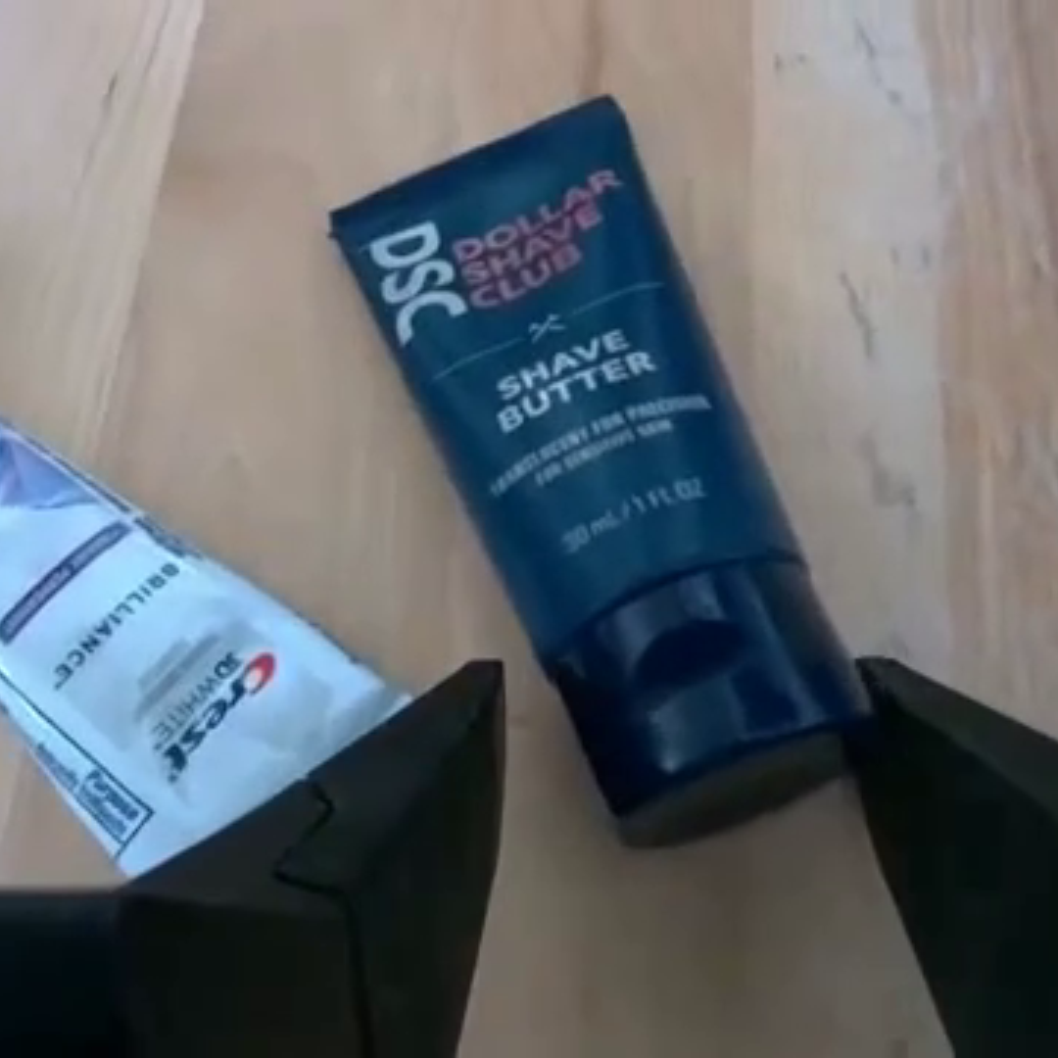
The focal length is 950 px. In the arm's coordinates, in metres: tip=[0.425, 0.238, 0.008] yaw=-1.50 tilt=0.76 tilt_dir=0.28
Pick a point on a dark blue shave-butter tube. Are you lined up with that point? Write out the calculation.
Dark blue shave-butter tube: at (577, 412)
Spot straight below the gripper: (674, 698)
Error right in the image ≈ -0.007 m
Error up in the image ≈ 0.027 m
Image right, in the arm's axes = (cos(yaw), sin(yaw)) = (cos(-1.50), sin(-1.50)) = (0.071, -0.997)
Image up, in the arm's axes = (-sin(yaw), cos(yaw)) = (0.997, 0.071)
Move = error right × image right + error up × image up = -0.007 × (0.071, -0.997) + 0.027 × (0.997, 0.071) = (0.026, 0.009) m
Target = tip + move = (0.425, 0.238) + (0.026, 0.009) = (0.451, 0.247) m
Length of the move = √(0.026² + 0.009²) = 0.028 m
Lined up (within 0.02 m)? 0.028 ≥ 0.02, so no
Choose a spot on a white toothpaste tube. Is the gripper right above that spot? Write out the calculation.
White toothpaste tube: at (80, 636)
Spot straight below the gripper: (674, 698)
Error right in the image ≈ -0.068 m
Error up in the image ≈ 0.007 m
Image right, in the arm's axes = (cos(yaw), sin(yaw)) = (cos(-1.50), sin(-1.50)) = (0.071, -0.997)
Image up, in the arm's axes = (-sin(yaw), cos(yaw)) = (0.997, 0.071)
Move = error right × image right + error up × image up = -0.068 × (0.071, -0.997) + 0.007 × (0.997, 0.071) = (0.002, 0.068) m
Target = tip + move = (0.425, 0.238) + (0.002, 0.068) = (0.427, 0.306) m
Length of the move = √(0.002² + 0.068²) = 0.068 m
Lined up (within 0.02 m)? 0.068 ≥ 0.02, so no
